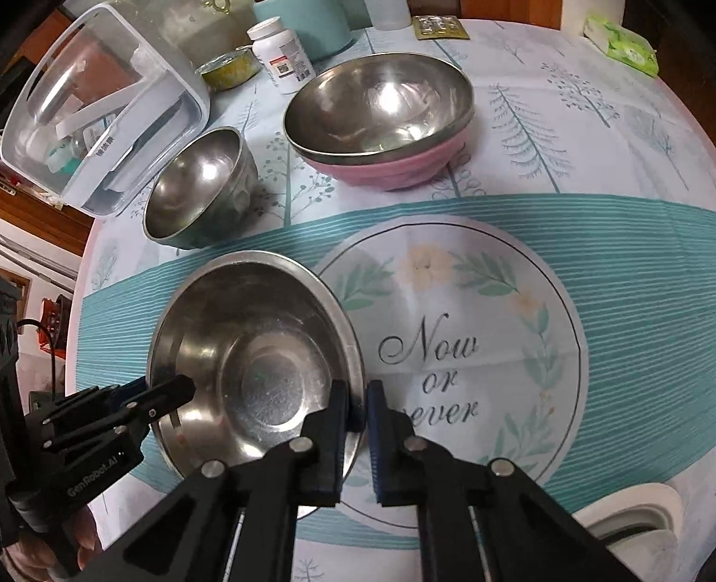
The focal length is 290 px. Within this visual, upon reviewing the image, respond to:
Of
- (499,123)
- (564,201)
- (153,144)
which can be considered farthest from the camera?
(153,144)

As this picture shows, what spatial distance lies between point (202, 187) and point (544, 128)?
30.2 centimetres

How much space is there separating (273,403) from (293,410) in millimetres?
14

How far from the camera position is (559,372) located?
131mm

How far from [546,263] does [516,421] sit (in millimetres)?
98

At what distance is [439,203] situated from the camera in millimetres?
182

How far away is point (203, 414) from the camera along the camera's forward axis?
0.156 m

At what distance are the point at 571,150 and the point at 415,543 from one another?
31.2 centimetres

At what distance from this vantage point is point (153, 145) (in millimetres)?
270

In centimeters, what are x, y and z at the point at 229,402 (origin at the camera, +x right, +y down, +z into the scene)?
(-8.6, 7.3, 16.6)

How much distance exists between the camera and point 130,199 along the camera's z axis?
31.1cm

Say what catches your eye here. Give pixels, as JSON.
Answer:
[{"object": "green packet", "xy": [623, 40]}, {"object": "white container", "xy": [634, 520]}]

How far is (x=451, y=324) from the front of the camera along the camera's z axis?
0.516 ft

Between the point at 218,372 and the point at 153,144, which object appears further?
the point at 153,144

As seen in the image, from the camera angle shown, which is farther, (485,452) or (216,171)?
(216,171)

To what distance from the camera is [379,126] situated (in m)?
0.183

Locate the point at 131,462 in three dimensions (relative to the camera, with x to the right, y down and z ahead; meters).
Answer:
(-0.102, 0.074, 0.080)

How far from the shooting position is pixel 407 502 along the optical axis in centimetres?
6.0
